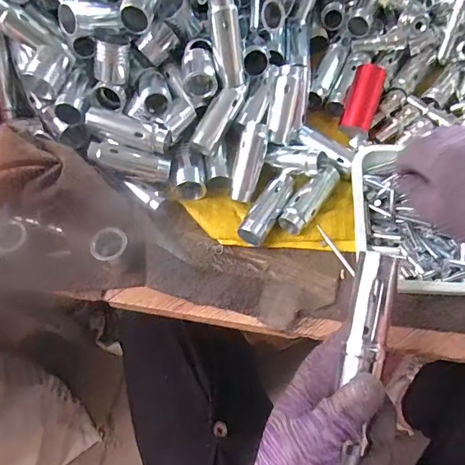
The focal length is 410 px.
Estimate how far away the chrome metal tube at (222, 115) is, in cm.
37.2
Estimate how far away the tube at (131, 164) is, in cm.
36.1
